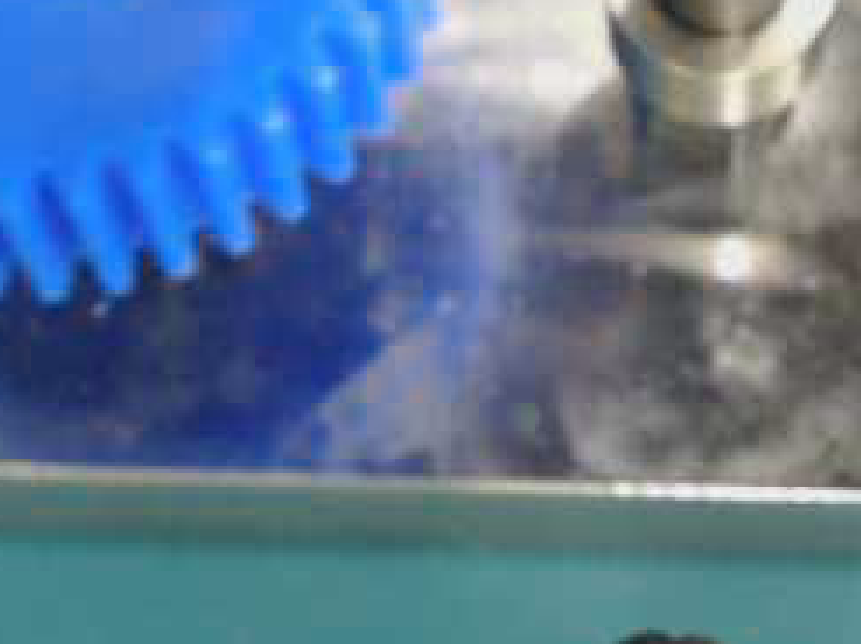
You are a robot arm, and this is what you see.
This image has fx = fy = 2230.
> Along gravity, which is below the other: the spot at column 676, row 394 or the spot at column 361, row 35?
The spot at column 676, row 394
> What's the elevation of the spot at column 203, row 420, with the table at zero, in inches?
0.9 in
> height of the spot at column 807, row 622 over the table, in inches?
0.0 in
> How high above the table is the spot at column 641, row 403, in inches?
0.9 in
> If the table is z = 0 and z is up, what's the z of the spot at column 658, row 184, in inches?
0.9 in
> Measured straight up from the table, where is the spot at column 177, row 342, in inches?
0.9 in
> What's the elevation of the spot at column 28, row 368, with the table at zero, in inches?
1.0 in
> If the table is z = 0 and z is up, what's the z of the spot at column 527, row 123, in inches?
0.9 in
